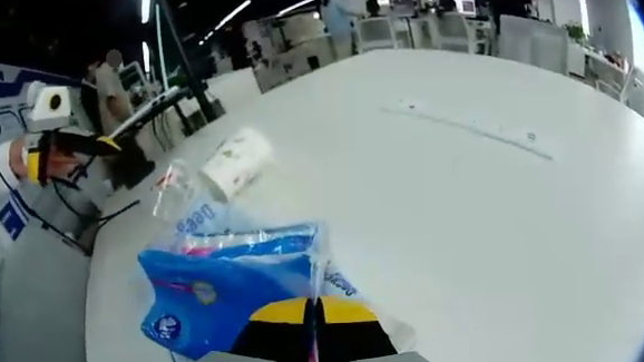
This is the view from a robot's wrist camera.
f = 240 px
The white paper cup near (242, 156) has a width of 0.056 m.
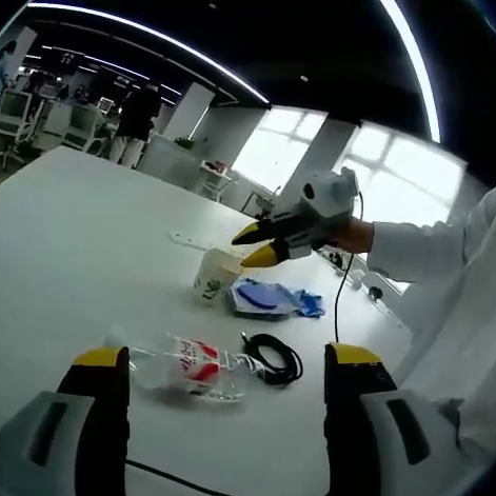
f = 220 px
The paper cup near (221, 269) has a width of 0.056 m.
